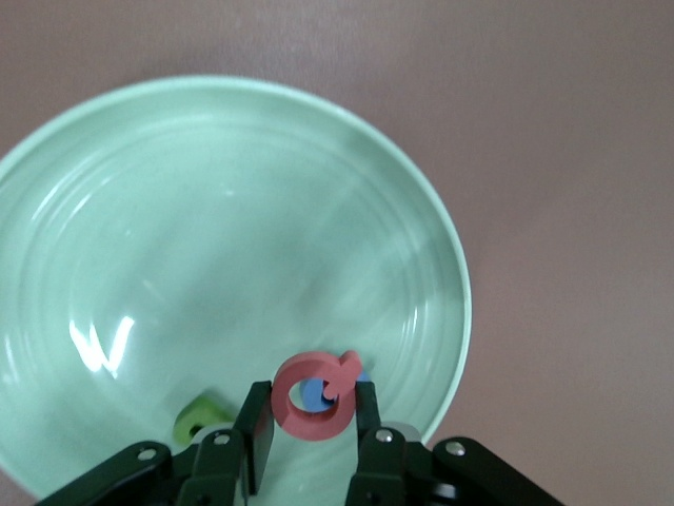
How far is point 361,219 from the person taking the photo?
0.176 metres

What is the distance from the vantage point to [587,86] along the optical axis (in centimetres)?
18.2

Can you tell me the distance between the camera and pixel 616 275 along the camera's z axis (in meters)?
0.212

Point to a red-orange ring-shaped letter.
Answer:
[304,412]

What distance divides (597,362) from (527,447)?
0.063 meters

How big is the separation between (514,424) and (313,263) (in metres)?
0.150

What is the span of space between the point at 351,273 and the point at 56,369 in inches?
5.20

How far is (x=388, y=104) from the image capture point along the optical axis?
0.558 ft

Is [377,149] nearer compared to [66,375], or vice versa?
[377,149]

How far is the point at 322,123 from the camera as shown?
5.92 inches

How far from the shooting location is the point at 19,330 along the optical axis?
0.161m

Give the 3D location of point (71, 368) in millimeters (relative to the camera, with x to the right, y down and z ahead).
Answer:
(-115, 49, 173)

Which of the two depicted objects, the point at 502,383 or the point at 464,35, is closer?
the point at 464,35

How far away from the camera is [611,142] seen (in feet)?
0.627

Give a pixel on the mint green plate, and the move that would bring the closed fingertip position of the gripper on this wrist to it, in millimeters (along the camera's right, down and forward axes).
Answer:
(211, 212), offset (-42, -77, 4)

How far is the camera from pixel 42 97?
14.9 centimetres

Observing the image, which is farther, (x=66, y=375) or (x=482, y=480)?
(x=66, y=375)

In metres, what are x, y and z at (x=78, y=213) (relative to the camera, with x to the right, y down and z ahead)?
(-0.101, -0.016, 0.157)

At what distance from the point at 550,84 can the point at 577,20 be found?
2.8 cm
